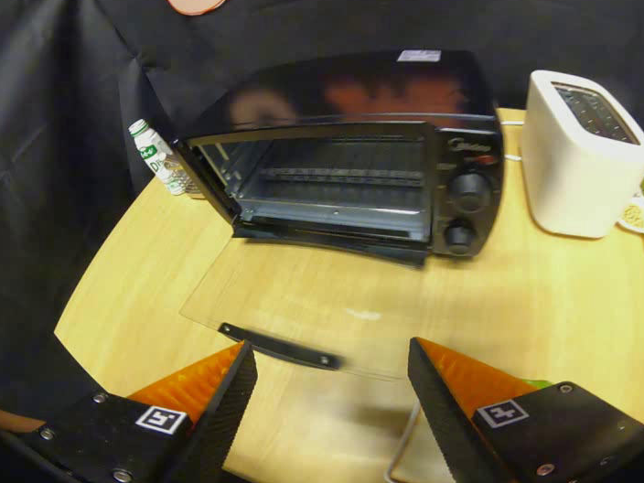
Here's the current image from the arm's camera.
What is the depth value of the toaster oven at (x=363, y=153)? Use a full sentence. The distance between the lens and the toaster oven at (x=363, y=153) is 381 millimeters.
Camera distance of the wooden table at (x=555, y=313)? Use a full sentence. The image puts the wooden table at (x=555, y=313) at a depth of 232 millimeters.
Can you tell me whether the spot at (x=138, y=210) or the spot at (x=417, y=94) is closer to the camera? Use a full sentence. Of the spot at (x=138, y=210) and the spot at (x=417, y=94), the one in front from the camera's view is the spot at (x=417, y=94).
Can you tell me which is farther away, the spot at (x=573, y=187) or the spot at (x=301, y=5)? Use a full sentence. Looking at the spot at (x=573, y=187) and the spot at (x=301, y=5), the one further back is the spot at (x=301, y=5).
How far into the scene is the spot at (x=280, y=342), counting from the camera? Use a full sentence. From the lens, the spot at (x=280, y=342) is about 301 millimeters away.
